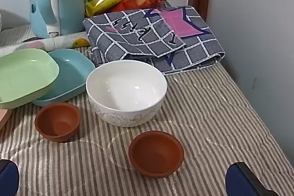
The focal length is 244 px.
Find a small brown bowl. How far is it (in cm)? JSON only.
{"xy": [156, 153], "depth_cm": 32.4}
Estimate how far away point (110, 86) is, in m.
0.41
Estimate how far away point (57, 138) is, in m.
0.33
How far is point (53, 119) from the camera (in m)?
0.38
